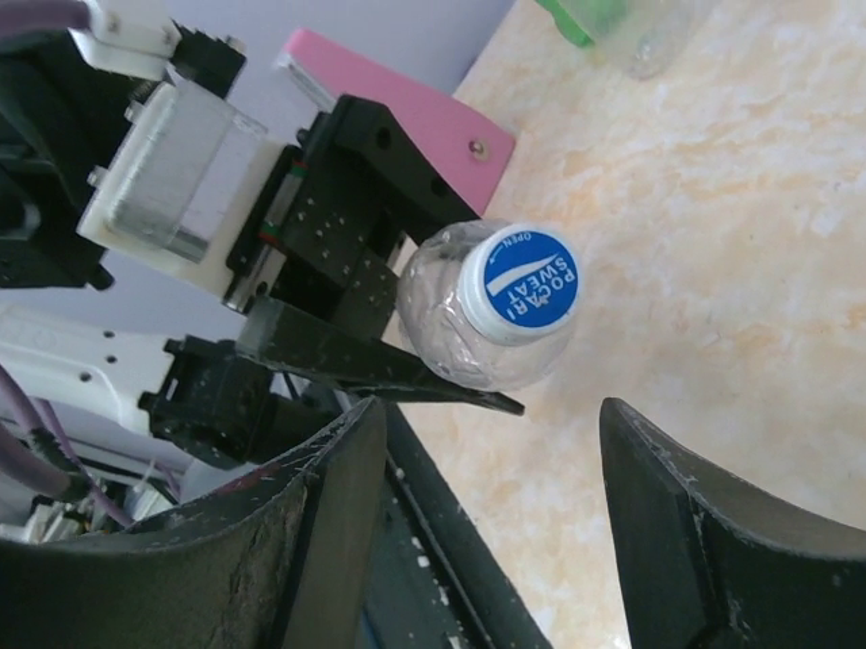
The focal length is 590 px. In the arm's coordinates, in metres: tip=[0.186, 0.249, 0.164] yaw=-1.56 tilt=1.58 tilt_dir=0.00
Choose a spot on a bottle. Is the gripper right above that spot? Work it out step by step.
Bottle: pixel (490, 277)
Where the gripper would land: (757, 561)
Offset right in the picture ≈ 0.016 m (measured in the arm's xy plane; from this camera angle, the point appears left of the landing spot)
Offset up in the picture ≈ 0.021 m
Picture right, in the arm's axes = (cos(yaw), sin(yaw)) = (cos(-1.56), sin(-1.56)) = (0.011, -1.000)
Picture up, in the arm's axes = (-sin(yaw), cos(yaw)) = (1.000, 0.011)
Move = offset right * picture right + offset up * picture up = 0.016 * (0.011, -1.000) + 0.021 * (1.000, 0.011) = (0.021, -0.016) m
Goal = tip + move = (0.186, 0.249) + (0.021, -0.016) = (0.207, 0.233) m
Distance to move = sqrt(0.021^2 + (-0.016)^2) = 0.026 m
Lined up (within 0.02 m)? 0.026 >= 0.02, so no
